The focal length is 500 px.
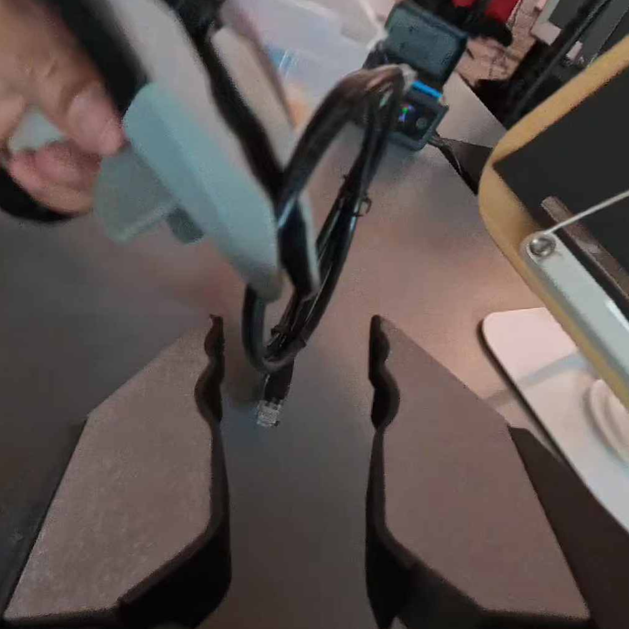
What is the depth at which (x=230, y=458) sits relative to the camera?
0.211m

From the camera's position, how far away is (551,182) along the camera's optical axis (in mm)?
279

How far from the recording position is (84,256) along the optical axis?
0.250 metres

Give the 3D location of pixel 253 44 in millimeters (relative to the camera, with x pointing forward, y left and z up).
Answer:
(200, 24, 99)

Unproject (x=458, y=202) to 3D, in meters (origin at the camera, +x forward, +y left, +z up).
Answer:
(0.474, -0.129, 0.096)

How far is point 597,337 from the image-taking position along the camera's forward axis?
0.770 feet

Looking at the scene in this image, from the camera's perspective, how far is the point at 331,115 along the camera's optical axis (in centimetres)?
14.6

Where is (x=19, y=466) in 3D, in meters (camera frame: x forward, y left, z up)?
(0.173, 0.107, -0.056)

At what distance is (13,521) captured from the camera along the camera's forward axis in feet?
0.227

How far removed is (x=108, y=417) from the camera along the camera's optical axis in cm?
9.2

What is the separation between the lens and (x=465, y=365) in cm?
32.5

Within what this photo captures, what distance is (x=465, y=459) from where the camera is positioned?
0.084m
